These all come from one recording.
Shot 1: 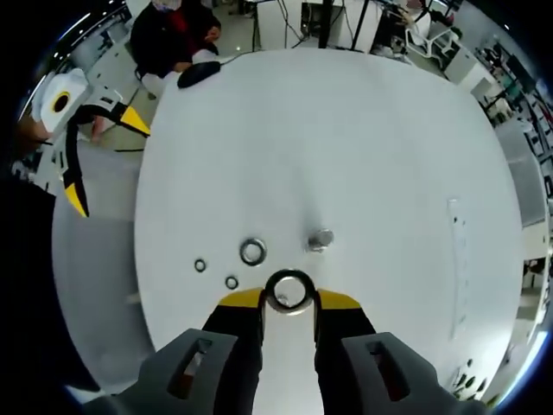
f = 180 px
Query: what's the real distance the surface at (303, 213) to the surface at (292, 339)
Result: 175 mm or so.
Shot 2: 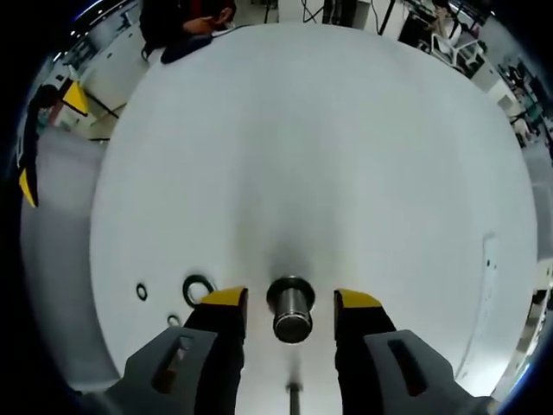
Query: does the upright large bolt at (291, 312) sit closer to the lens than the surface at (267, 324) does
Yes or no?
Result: Yes
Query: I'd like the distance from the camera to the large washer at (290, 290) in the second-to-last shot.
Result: Its depth is about 220 mm.
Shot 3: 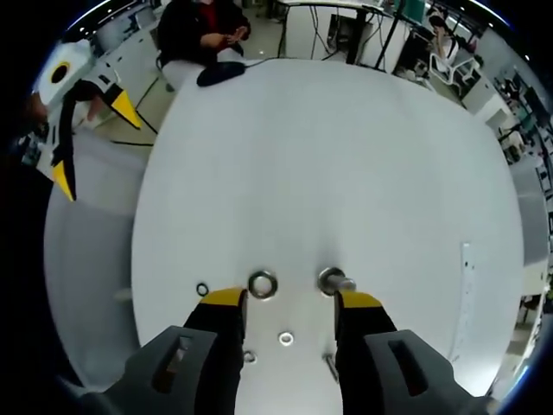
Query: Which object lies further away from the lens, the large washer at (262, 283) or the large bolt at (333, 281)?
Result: It would be the large washer.
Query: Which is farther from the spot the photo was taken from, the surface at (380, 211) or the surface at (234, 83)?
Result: The surface at (234, 83) is further away.
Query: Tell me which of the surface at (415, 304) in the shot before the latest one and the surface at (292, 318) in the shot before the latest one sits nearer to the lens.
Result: The surface at (292, 318) in the shot before the latest one is closer to the camera.
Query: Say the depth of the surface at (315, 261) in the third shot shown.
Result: Maybe 215 mm.
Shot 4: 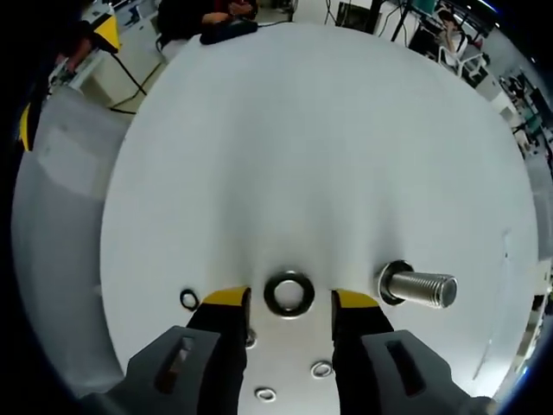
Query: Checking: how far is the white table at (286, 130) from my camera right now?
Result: About 152 mm.
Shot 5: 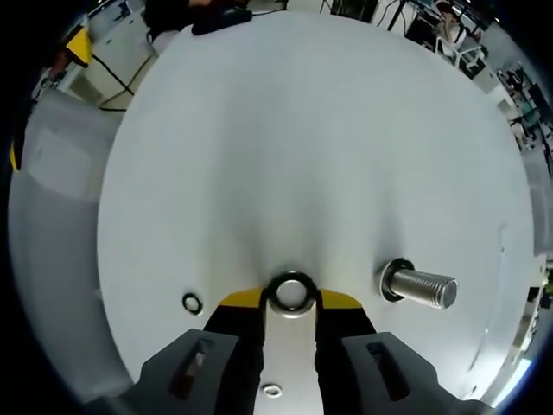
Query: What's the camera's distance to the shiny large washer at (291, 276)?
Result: Close to 122 mm.
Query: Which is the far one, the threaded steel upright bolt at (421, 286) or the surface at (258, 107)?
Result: It would be the surface at (258, 107).
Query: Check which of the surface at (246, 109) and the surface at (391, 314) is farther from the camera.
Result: The surface at (246, 109) is deeper.
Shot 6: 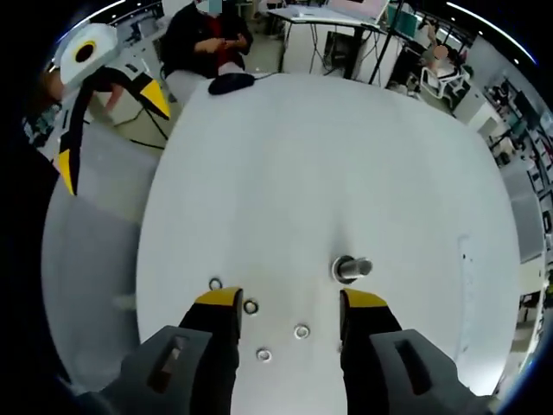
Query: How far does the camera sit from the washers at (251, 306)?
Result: It's about 198 mm away.
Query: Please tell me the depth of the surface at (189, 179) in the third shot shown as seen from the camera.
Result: It's 244 mm away.
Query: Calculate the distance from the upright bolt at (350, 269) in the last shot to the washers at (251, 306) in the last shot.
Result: Estimated: 123 mm.
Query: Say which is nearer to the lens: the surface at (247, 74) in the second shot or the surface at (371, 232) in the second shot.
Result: Closer: the surface at (371, 232) in the second shot
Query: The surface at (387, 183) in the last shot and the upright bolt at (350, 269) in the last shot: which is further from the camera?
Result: The surface at (387, 183) in the last shot is deeper.
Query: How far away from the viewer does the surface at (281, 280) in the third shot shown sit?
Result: 209 mm from the camera.
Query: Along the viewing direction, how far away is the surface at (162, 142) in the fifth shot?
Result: Its depth is about 140 mm.
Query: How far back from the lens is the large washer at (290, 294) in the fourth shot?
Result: Looks like 122 mm.
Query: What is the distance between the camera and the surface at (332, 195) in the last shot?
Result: About 254 mm.
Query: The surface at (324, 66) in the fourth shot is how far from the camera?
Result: The surface at (324, 66) in the fourth shot sits about 178 mm away.
